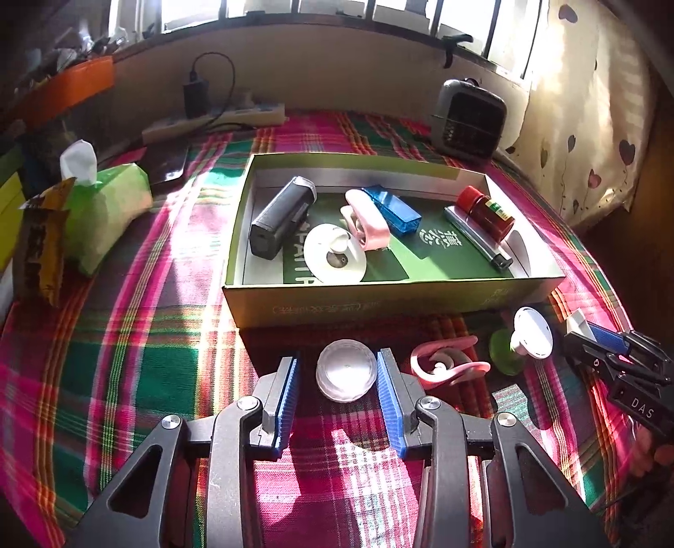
Prompt: Does the gap between the lens and the white-headed green suction hook near (531,337) exceed 5 cm? (Y/N)
Response: Y

Prompt: Verify: the point at (516,107) has smaller depth from the camera than the small heater near (470,120). (Y/N)
Response: N

Prompt: Estimate depth: the pink clip near (367,217). (Unit: cm)
Response: 16.8

Prompt: what is distance of the white disc near (335,253) to the camera
(Unit: cm)
Response: 14.8

Prompt: I want to know how far the blue case near (394,209) is from the white disc near (335,253). (Unit: cm)
Response: 7.6

Prompt: From this vantage point, how far off is the blue case near (394,209), in cm?
Response: 19.2

